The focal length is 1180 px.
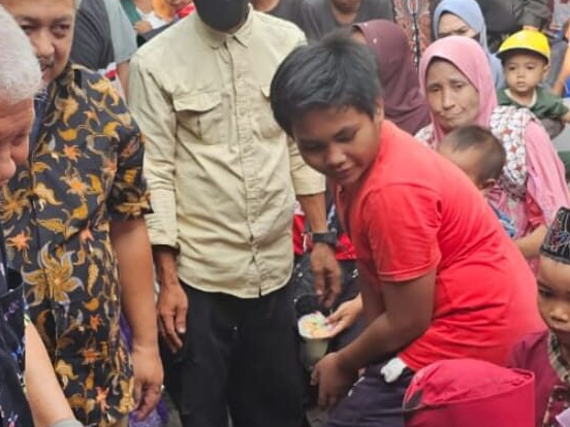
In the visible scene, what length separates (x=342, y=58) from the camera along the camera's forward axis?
116 inches

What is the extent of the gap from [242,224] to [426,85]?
3.85ft

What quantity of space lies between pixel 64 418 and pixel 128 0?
13.1 ft

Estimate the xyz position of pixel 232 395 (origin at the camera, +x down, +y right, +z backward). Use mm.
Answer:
(582, -166, -3779)

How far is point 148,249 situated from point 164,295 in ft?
2.01

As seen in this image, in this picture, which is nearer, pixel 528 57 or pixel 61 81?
pixel 61 81

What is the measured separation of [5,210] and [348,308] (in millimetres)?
1477

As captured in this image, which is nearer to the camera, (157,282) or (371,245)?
(371,245)

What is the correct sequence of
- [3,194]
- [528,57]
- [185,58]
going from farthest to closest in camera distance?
1. [528,57]
2. [185,58]
3. [3,194]

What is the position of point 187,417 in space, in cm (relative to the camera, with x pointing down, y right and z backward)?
(63, -30, -366)

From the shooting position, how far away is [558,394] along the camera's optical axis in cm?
250

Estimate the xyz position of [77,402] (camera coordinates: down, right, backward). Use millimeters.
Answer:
(428, -467, -2676)

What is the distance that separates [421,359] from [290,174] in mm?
1065

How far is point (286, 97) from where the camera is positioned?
117 inches

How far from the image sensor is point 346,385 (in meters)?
3.06

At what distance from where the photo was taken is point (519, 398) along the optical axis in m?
2.41

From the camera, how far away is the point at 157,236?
350 centimetres

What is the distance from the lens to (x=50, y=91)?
2.59 m

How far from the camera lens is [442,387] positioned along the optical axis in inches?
96.1

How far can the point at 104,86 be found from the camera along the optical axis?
2.72m

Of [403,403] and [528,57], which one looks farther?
[528,57]

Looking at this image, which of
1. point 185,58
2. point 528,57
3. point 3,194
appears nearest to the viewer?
point 3,194

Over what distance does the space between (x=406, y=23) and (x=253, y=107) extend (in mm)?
2094
